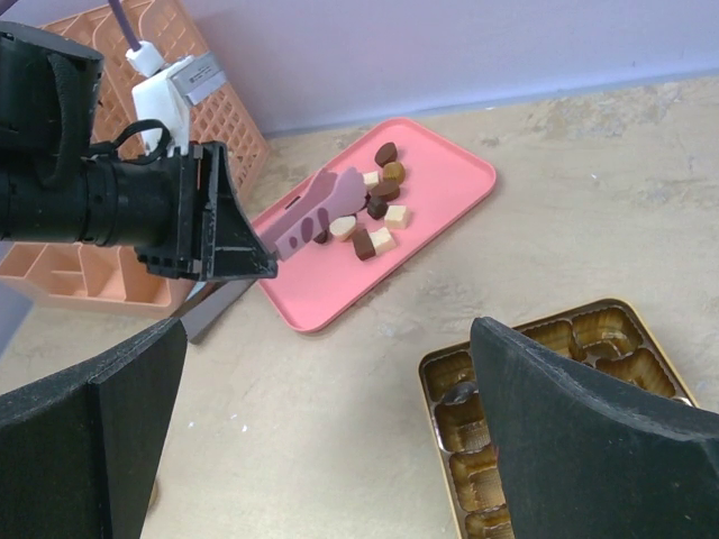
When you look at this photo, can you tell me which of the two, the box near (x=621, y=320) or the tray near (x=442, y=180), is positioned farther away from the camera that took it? The tray.
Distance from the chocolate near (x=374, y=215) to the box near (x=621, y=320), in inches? Around 12 inches.
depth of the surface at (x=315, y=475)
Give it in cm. Around 45 centimeters.
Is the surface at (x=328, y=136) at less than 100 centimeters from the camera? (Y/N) Y.
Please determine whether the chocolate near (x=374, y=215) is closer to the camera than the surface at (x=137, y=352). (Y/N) N.
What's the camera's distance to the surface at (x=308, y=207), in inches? Around 17 inches.
